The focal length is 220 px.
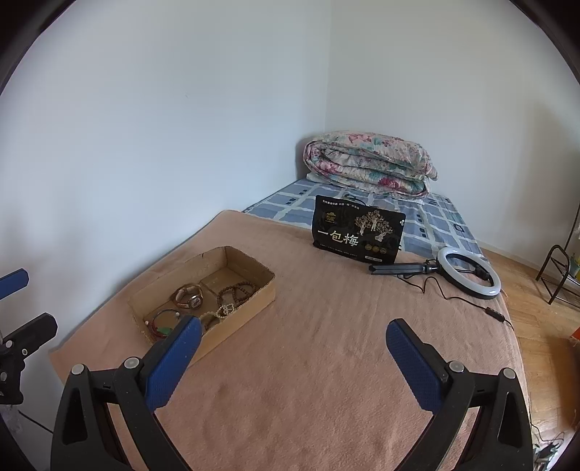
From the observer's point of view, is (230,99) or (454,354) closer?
(454,354)

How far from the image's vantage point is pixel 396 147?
95.6cm

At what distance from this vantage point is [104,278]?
38.8 cm

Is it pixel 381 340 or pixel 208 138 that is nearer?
pixel 381 340

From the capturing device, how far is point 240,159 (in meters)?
0.762

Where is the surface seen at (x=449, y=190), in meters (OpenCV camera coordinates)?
(1.165, -0.454, 1.300)

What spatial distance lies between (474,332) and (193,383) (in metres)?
0.569

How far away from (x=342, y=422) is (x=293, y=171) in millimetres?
1192

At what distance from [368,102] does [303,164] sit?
27.33 inches

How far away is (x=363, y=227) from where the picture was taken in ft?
1.760

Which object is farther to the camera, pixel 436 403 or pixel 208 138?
pixel 208 138

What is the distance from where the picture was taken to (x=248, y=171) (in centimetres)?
83.0

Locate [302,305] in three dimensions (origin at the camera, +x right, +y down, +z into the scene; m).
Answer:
(0.021, 0.108, 0.439)

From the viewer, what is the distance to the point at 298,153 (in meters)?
1.203

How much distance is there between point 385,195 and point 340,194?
0.272 meters

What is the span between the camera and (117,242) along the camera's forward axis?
41.1 cm

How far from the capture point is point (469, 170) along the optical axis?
1.159m

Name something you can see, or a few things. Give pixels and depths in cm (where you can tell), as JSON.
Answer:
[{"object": "black snack bag", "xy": [357, 229], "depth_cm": 54.5}, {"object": "brown watch", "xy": [188, 295], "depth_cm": 43.2}, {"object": "folded floral quilt", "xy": [370, 167], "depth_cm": 107.9}, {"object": "open cardboard box", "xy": [254, 287]}, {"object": "ring light", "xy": [469, 271]}, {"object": "green charm", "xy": [164, 330]}]
